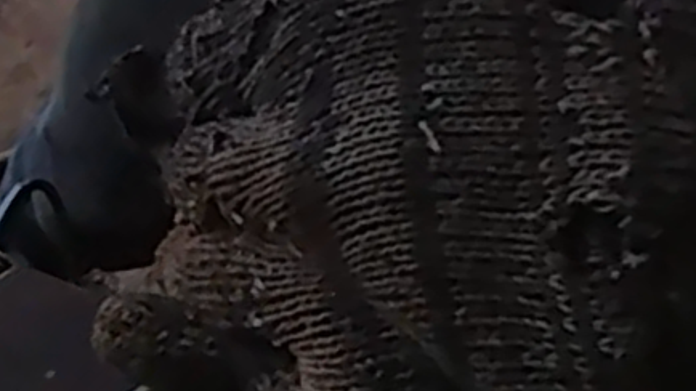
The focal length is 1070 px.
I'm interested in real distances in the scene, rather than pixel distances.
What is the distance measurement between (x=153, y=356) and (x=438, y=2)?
9.0 centimetres

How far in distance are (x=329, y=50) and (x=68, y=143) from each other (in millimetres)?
466

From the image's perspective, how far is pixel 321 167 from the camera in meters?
0.20

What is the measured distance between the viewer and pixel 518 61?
0.20m

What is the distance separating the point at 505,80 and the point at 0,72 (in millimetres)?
1158

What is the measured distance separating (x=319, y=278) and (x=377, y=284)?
0.053ft

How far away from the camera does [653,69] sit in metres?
0.19

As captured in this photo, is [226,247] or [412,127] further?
[226,247]

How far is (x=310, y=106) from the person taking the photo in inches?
8.08

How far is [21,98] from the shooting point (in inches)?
49.07

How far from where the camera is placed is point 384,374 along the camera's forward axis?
20.0 cm

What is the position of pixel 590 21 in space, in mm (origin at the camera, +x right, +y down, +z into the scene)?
(40, -29, 194)

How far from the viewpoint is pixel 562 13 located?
0.20 m

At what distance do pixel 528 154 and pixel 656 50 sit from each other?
26mm

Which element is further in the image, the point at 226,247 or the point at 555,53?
the point at 226,247

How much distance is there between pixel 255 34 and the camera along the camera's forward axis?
0.22m

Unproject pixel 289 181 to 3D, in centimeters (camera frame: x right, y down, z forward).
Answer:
(-1.1, -0.3, 20.2)

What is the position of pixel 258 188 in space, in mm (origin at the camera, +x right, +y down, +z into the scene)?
(-17, -1, 207)

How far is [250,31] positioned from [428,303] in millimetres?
68

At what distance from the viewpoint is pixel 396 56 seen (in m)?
0.20
